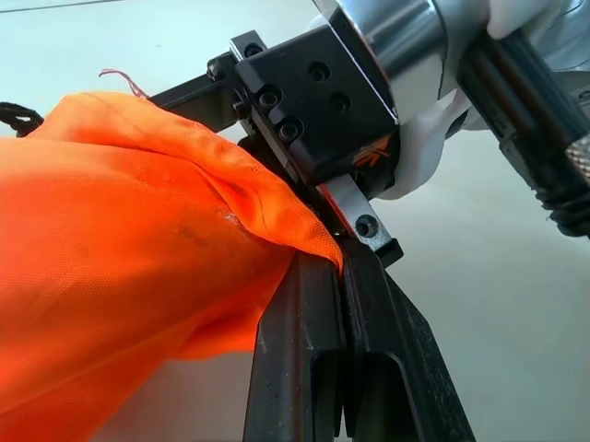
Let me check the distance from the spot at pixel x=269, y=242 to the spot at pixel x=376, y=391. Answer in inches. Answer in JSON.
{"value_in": 1.7}
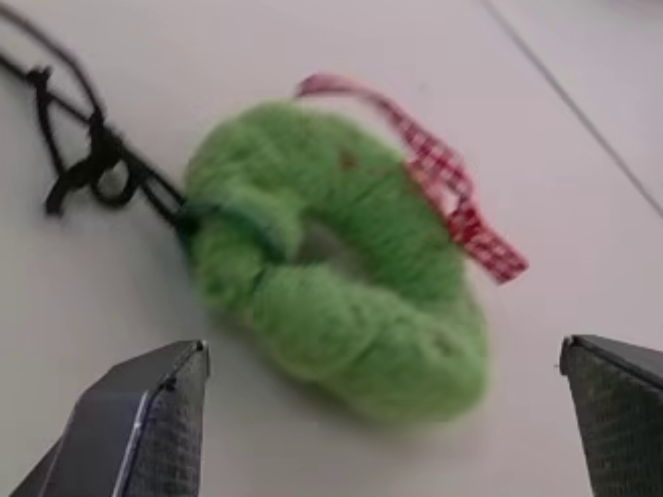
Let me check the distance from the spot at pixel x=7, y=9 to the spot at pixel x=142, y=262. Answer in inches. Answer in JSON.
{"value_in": 2.7}
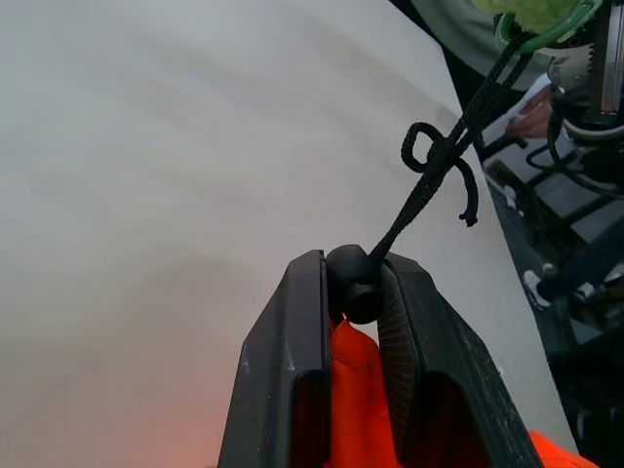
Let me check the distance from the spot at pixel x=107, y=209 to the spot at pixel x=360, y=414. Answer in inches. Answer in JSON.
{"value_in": 3.8}
